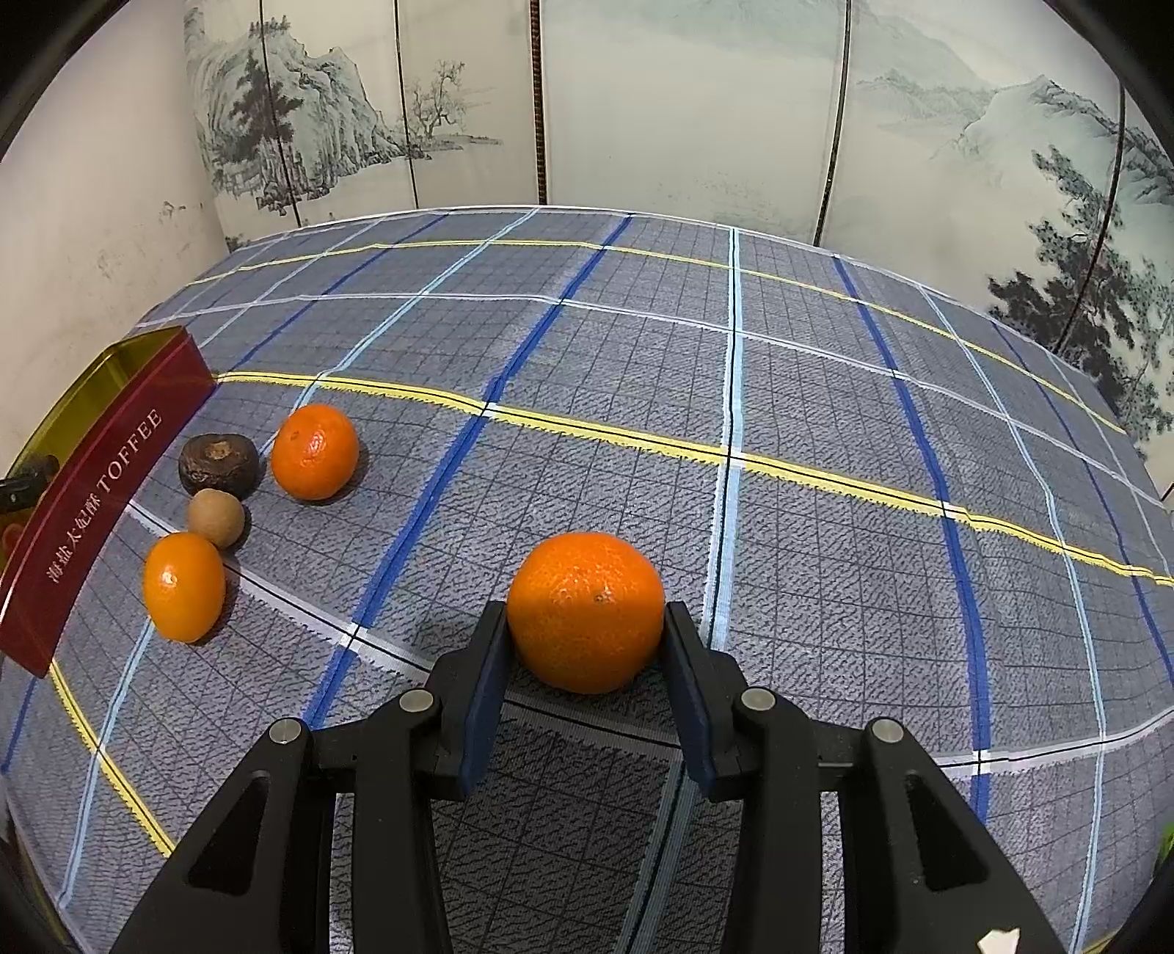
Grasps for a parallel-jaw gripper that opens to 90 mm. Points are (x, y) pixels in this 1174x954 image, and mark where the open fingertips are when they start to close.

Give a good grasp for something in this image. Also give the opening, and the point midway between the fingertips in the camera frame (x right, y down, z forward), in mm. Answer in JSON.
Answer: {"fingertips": [[263, 510], [382, 431]], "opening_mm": 60, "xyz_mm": [-104, -11, 158]}

